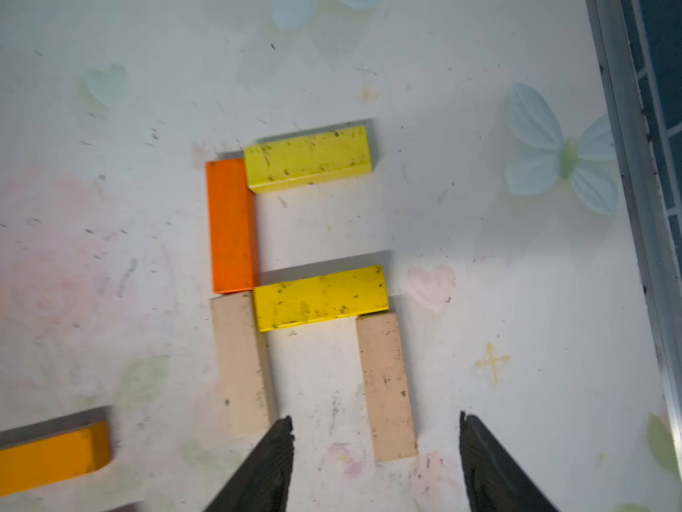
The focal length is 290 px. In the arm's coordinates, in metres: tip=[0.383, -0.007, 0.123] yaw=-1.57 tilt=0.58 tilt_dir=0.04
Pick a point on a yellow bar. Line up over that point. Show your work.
Yellow bar: at (39, 463)
Going straight down, the gripper lands at: (374, 364)
Offset right in the image ≈ -0.226 m
Offset up in the image ≈ -0.063 m
Image right, in the arm's axes = (cos(yaw), sin(yaw)) = (cos(-1.57), sin(-1.57)) = (0.001, -1.000)
Image up, in the arm's axes = (-sin(yaw), cos(yaw)) = (1.000, 0.001)
Move = offset right × image right + offset up × image up = -0.226 × (0.001, -1.000) + (-0.063) × (1.000, 0.001) = (-0.063, 0.226) m
New position = tip + move = (0.383, -0.007) + (-0.063, 0.226) = (0.320, 0.219) m
Length of the move = √((-0.063)² + 0.226²) = 0.235 m
Already lined up (within 0.02 m)? 0.235 ≥ 0.02, so no
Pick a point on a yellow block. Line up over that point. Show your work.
Yellow block: at (344, 294)
Going straight down, the gripper lands at: (374, 364)
Offset right in the image ≈ -0.021 m
Offset up in the image ≈ 0.043 m
Image right, in the arm's axes = (cos(yaw), sin(yaw)) = (cos(-1.57), sin(-1.57)) = (0.001, -1.000)
Image up, in the arm's axes = (-sin(yaw), cos(yaw)) = (1.000, 0.001)
Move = offset right × image right + offset up × image up = -0.021 × (0.001, -1.000) + 0.043 × (1.000, 0.001) = (0.043, 0.021) m
New position = tip + move = (0.383, -0.007) + (0.043, 0.021) = (0.426, 0.014) m
Length of the move = √(0.043² + 0.021²) = 0.048 m
Already lined up (within 0.02 m)? 0.048 ≥ 0.02, so no
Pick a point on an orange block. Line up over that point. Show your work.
Orange block: at (233, 228)
Going straight down, the gripper lands at: (374, 364)
Offset right in the image ≈ -0.100 m
Offset up in the image ≈ 0.086 m
Image right, in the arm's axes = (cos(yaw), sin(yaw)) = (cos(-1.57), sin(-1.57)) = (0.001, -1.000)
Image up, in the arm's axes = (-sin(yaw), cos(yaw)) = (1.000, 0.001)
Move = offset right × image right + offset up × image up = -0.100 × (0.001, -1.000) + 0.086 × (1.000, 0.001) = (0.086, 0.100) m
New position = tip + move = (0.383, -0.007) + (0.086, 0.100) = (0.469, 0.093) m
Length of the move = √(0.086² + 0.100²) = 0.132 m
Already lined up (within 0.02 m)? 0.132 ≥ 0.02, so no
